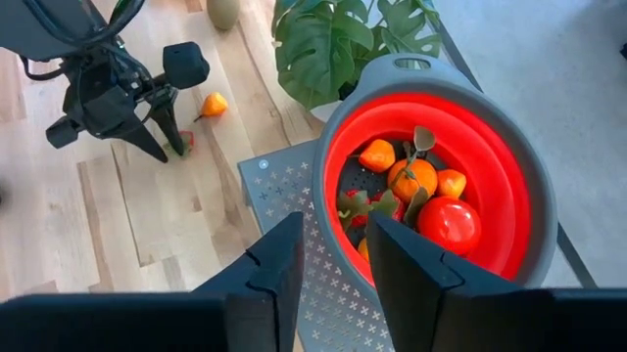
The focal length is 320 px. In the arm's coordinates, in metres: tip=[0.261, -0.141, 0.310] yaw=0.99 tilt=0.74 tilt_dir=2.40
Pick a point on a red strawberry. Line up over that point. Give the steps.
Red strawberry: pixel (358, 221)
Spot straight below the gripper: (284, 279)
Error right in the picture ≈ 0.052 m
Error up in the picture ≈ 0.040 m
Picture right, in the arm's axes = (cos(yaw), sin(yaw)) = (cos(0.99), sin(0.99)) = (0.549, 0.836)
Picture up, in the arm's axes = (-sin(yaw), cos(yaw)) = (-0.836, 0.549)
Move = error right * picture right + error up * picture up = 0.052 * (0.549, 0.836) + 0.040 * (-0.836, 0.549) = (-0.005, 0.065) m
Goal = tip + move = (0.261, -0.141) + (-0.005, 0.065) = (0.256, -0.076) m
Length of the move = sqrt((-0.005)^2 + 0.065^2) = 0.065 m
Lined up already (within 0.02 m)? 0.065 >= 0.02, so no
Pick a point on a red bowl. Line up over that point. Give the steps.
Red bowl: pixel (471, 148)
Spot straight below the gripper: (284, 279)
Error right in the picture ≈ 0.161 m
Error up in the picture ≈ 0.110 m
Picture right, in the arm's axes = (cos(yaw), sin(yaw)) = (cos(0.99), sin(0.99)) = (0.549, 0.836)
Picture up, in the arm's axes = (-sin(yaw), cos(yaw)) = (-0.836, 0.549)
Move = error right * picture right + error up * picture up = 0.161 * (0.549, 0.836) + 0.110 * (-0.836, 0.549) = (-0.004, 0.195) m
Goal = tip + move = (0.261, -0.141) + (-0.004, 0.195) = (0.257, 0.054) m
Length of the move = sqrt((-0.004)^2 + 0.195^2) = 0.195 m
Lined up already (within 0.02 m)? 0.195 >= 0.02, so no
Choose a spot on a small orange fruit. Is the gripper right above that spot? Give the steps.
Small orange fruit: pixel (452, 179)
Spot straight below the gripper: (284, 279)
Error right in the picture ≈ 0.146 m
Error up in the picture ≈ 0.083 m
Picture right, in the arm's axes = (cos(yaw), sin(yaw)) = (cos(0.99), sin(0.99)) = (0.549, 0.836)
Picture up, in the arm's axes = (-sin(yaw), cos(yaw)) = (-0.836, 0.549)
Move = error right * picture right + error up * picture up = 0.146 * (0.549, 0.836) + 0.083 * (-0.836, 0.549) = (0.011, 0.168) m
Goal = tip + move = (0.261, -0.141) + (0.011, 0.168) = (0.272, 0.027) m
Length of the move = sqrt(0.011^2 + 0.168^2) = 0.168 m
Lined up (within 0.02 m)? 0.168 >= 0.02, so no
